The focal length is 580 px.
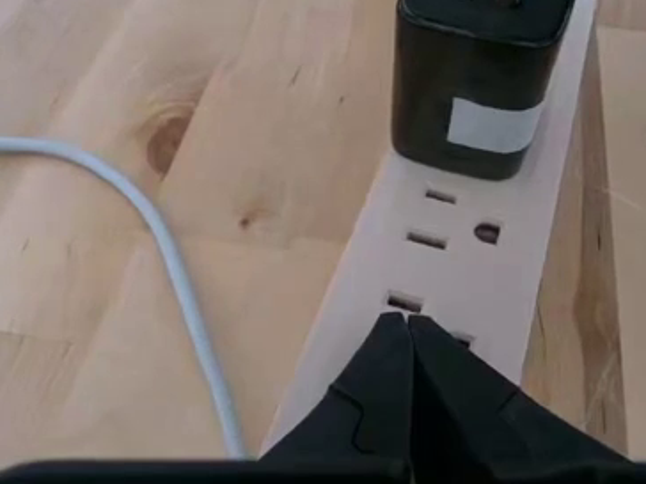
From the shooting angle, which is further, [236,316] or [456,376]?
[236,316]

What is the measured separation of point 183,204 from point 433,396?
0.346ft

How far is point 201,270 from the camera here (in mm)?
135

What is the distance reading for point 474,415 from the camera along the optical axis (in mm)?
67

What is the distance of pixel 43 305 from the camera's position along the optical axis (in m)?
0.147

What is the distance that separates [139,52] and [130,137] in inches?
1.53

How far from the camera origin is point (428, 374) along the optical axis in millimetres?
80

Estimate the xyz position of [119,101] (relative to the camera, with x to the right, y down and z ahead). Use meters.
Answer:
(-0.063, -0.044, 0.184)

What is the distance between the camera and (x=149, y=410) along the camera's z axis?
0.378 feet

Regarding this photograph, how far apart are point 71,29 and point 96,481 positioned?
0.670 ft

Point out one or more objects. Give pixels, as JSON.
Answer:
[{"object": "black charger", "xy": [481, 32]}, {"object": "strip", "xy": [467, 243]}]

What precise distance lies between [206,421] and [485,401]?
6.3cm

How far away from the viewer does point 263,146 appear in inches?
6.80

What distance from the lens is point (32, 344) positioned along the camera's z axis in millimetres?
142

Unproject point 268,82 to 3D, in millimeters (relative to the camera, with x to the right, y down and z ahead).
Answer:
(-17, -51, 187)

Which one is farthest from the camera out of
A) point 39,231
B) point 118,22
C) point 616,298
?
point 118,22

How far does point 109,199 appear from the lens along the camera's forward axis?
16.4 centimetres

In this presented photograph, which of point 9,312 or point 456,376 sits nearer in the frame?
point 456,376
